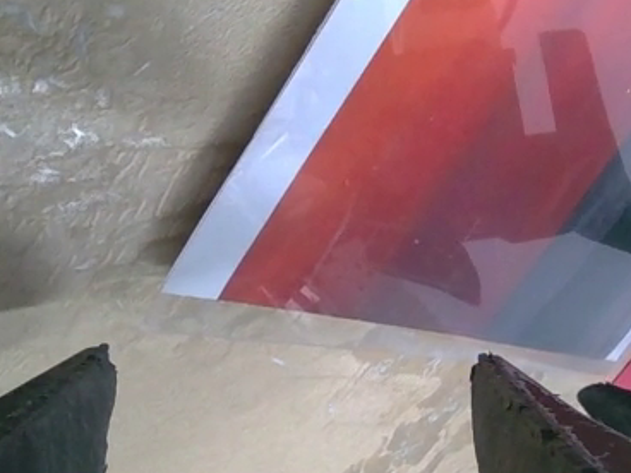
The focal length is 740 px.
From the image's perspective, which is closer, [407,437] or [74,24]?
[74,24]

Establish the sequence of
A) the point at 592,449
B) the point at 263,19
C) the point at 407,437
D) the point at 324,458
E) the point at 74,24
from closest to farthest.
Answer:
1. the point at 592,449
2. the point at 74,24
3. the point at 263,19
4. the point at 324,458
5. the point at 407,437

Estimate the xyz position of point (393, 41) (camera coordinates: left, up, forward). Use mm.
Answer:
(-17, 42, 160)

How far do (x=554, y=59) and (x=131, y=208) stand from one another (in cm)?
12.2

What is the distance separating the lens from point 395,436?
29.4 centimetres

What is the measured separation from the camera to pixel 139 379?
0.609ft

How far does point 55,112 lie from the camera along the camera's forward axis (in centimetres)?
13.1

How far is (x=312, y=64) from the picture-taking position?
0.151m

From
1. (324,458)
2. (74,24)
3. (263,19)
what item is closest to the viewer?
(74,24)

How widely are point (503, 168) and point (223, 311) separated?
0.093 meters

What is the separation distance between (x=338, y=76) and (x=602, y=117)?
4.57 inches

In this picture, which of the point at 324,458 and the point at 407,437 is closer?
the point at 324,458

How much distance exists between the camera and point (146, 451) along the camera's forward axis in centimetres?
20.6

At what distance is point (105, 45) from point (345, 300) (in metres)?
0.108

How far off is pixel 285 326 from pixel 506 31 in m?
0.098

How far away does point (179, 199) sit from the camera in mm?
159

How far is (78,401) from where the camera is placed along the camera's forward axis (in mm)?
124

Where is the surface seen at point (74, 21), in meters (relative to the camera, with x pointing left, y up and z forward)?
(0.040, 0.036, 0.123)

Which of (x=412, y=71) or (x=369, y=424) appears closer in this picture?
(x=412, y=71)

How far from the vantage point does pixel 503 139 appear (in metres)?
0.208

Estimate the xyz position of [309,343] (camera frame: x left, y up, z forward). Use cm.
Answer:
(0.2, -3.2, 21.9)

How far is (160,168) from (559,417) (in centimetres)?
9.1

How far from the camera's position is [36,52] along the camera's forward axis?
0.123 meters
